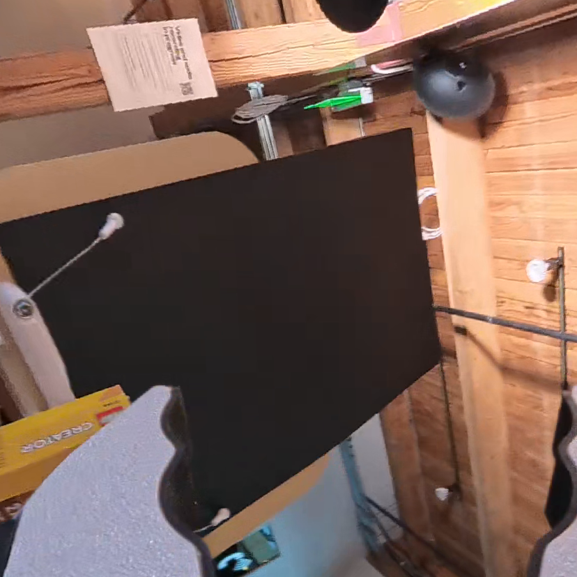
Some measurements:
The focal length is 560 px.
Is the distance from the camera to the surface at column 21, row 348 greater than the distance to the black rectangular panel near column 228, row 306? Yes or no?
no
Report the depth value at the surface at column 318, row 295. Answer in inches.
22.2 in
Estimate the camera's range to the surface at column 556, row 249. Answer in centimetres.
311.5 cm
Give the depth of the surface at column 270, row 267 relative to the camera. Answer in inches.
20.6 in
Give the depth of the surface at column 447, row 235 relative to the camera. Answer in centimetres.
357.4 cm
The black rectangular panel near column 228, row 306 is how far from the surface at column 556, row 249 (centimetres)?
306.2 cm
